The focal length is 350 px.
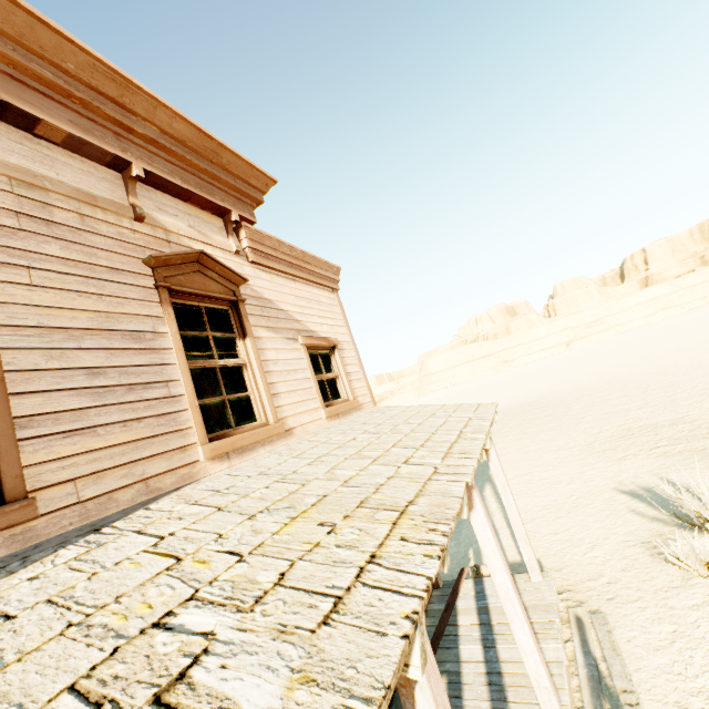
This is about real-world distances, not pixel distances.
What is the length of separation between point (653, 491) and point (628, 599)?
410 centimetres

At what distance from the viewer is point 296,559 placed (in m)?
1.74

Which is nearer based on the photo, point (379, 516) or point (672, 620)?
point (379, 516)

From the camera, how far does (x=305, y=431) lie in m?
4.95

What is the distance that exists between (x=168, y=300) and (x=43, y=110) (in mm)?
1799

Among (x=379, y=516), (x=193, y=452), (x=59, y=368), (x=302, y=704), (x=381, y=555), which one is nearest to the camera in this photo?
(x=302, y=704)

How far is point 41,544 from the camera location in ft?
7.08

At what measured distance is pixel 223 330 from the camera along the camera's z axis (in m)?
4.59

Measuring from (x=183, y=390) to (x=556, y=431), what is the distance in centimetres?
1746

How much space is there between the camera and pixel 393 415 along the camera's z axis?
5.91 metres

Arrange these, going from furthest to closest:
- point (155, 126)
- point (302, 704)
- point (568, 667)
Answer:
point (568, 667)
point (155, 126)
point (302, 704)

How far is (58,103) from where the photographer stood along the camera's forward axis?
3.14m

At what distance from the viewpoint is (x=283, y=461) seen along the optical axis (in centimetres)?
368

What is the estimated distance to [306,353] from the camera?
5.66 metres

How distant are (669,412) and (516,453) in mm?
5802

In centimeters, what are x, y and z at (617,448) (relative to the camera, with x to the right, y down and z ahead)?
(880, 313, 1186)

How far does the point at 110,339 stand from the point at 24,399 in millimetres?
785

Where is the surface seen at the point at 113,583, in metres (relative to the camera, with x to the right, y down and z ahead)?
(-1.13, 1.07, 1.66)

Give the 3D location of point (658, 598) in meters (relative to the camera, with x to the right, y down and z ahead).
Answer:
(4.52, 3.63, 5.27)

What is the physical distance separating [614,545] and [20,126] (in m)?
10.4

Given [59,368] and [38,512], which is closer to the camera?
[38,512]

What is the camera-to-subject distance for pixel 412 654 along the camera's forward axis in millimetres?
1322

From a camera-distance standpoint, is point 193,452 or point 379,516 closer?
point 379,516
